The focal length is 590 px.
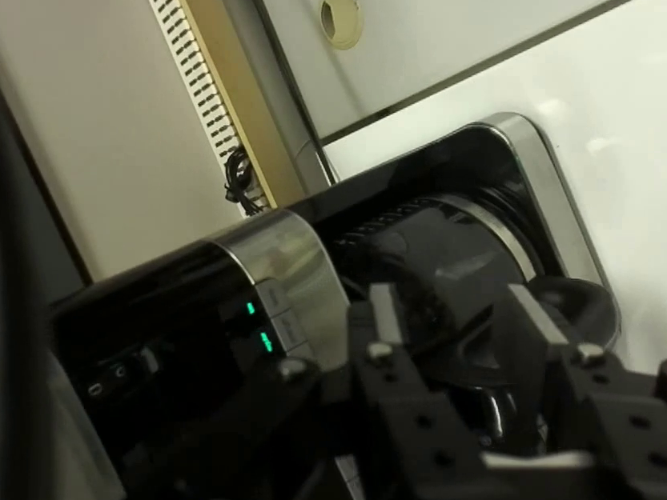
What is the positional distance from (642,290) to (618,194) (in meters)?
0.067

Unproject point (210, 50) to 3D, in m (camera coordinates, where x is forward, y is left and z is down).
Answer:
(0.658, 0.136, -0.221)

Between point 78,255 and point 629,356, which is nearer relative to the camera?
point 629,356

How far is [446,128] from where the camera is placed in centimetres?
46.5

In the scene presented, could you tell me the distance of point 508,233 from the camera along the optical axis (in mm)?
375

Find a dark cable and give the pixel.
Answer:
(8, 294)

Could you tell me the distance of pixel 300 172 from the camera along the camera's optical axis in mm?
683

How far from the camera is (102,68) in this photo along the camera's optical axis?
66.2 centimetres

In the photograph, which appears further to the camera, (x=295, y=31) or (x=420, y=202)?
(x=295, y=31)

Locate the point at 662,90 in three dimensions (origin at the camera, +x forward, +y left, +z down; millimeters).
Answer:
(348, -195, -94)

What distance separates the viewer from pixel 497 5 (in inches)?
18.41

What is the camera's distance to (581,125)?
385 millimetres

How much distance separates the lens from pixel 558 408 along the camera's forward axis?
130 mm

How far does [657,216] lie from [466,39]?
0.230 metres

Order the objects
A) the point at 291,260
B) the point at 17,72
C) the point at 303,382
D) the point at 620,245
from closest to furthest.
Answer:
1. the point at 303,382
2. the point at 291,260
3. the point at 620,245
4. the point at 17,72

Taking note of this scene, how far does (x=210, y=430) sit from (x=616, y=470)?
0.066 meters

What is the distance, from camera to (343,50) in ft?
2.025

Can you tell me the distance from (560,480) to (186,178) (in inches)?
25.73
